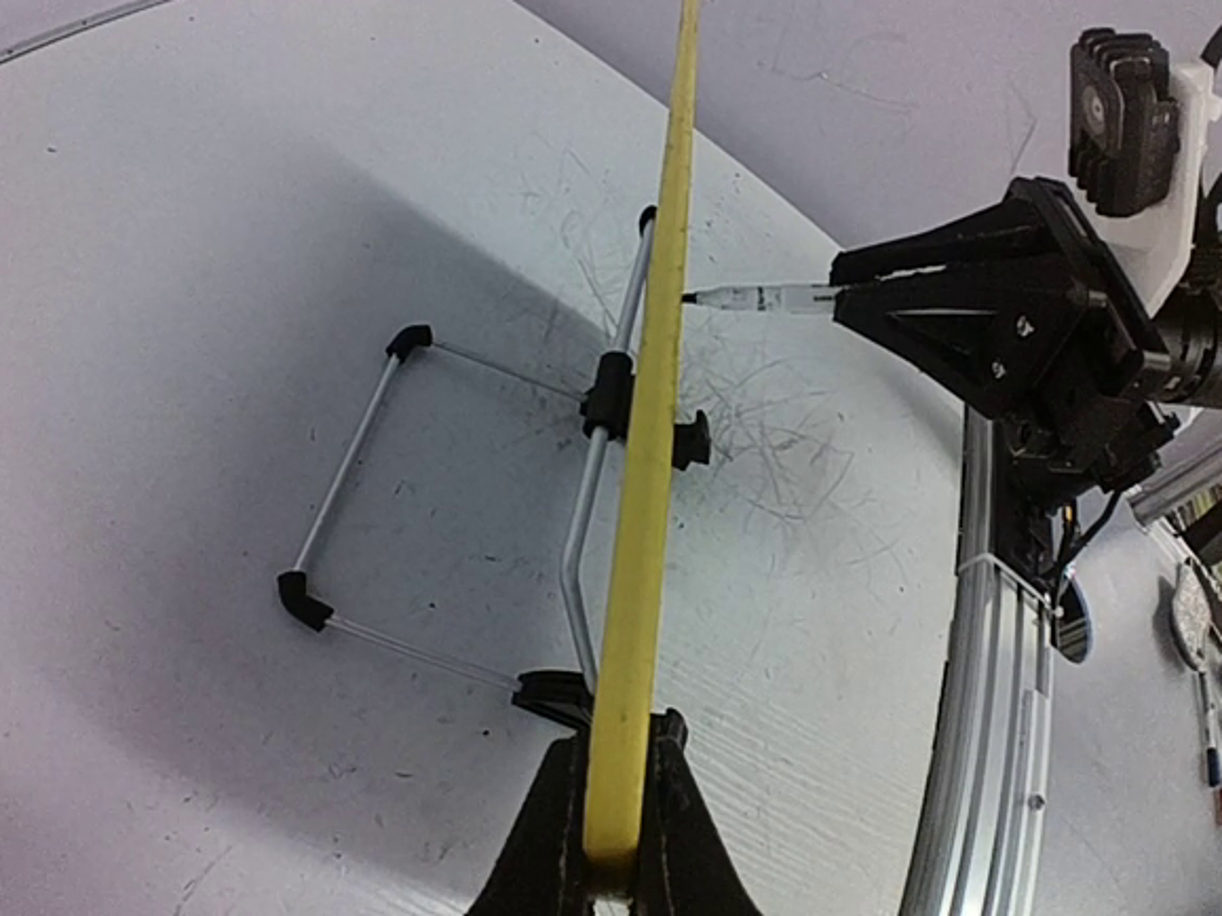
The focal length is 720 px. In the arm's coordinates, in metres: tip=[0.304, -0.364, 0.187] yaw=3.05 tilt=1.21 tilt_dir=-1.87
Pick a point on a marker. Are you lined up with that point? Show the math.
Marker: pixel (794, 298)
Going straight down, the gripper lands at: (379, 836)
Gap right in the image: about 0.078 m
Gap up in the image: about 0.159 m
Image right, in the arm's axes = (cos(yaw), sin(yaw)) = (cos(3.05), sin(3.05)) = (-0.996, 0.091)
Image up, in the arm's axes = (-sin(yaw), cos(yaw)) = (-0.091, -0.996)
Move = gap right * image right + gap up * image up = 0.078 * (-0.996, 0.091) + 0.159 * (-0.091, -0.996) = (-0.092, -0.151) m
Goal = tip + move = (0.304, -0.364) + (-0.092, -0.151) = (0.212, -0.515) m
Length of the move = sqrt((-0.092)^2 + (-0.151)^2) = 0.177 m
Lined up (within 0.02 m)? 0.177 >= 0.02, so no
